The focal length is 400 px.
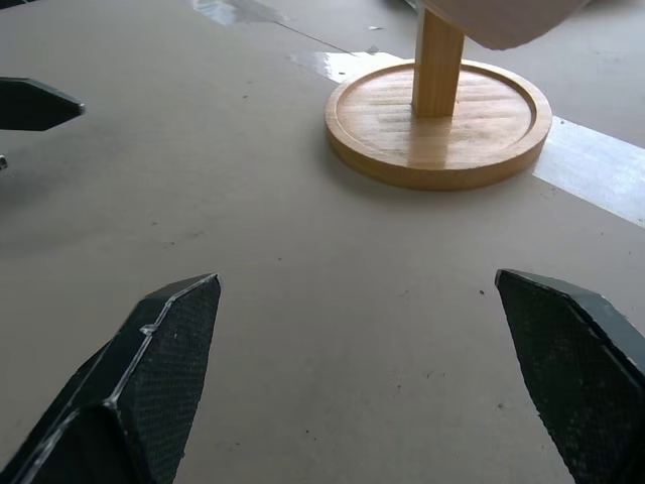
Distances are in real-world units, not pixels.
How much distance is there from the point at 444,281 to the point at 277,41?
277 millimetres

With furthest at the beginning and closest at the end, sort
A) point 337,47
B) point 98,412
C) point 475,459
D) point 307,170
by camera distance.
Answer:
point 337,47, point 307,170, point 475,459, point 98,412

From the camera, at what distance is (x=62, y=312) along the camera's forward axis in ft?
0.55

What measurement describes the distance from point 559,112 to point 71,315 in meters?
0.28

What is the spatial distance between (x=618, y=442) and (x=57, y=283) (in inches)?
8.02

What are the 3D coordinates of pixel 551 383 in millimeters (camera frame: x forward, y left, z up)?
(78, -46, -28)

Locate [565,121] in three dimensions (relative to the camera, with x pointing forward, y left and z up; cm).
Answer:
(22.5, -14.2, 6.9)

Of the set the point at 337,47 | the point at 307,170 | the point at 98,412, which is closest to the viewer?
the point at 98,412

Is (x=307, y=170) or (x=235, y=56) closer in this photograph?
(x=307, y=170)

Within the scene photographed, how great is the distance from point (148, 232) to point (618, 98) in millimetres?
280

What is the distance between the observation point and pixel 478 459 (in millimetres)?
114

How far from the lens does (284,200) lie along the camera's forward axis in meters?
0.20

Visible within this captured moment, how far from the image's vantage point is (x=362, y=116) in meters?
0.23

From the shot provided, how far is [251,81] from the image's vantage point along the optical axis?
0.30 meters

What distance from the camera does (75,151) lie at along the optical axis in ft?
0.83

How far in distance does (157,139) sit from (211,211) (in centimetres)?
8.7

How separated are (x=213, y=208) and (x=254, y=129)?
72mm

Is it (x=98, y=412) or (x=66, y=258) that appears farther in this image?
(x=66, y=258)

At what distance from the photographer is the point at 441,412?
0.407 feet

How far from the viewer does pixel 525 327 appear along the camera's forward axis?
88 mm

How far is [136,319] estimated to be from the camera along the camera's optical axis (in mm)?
70

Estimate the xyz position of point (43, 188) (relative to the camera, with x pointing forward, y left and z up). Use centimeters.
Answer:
(23.3, 16.2, 3.2)
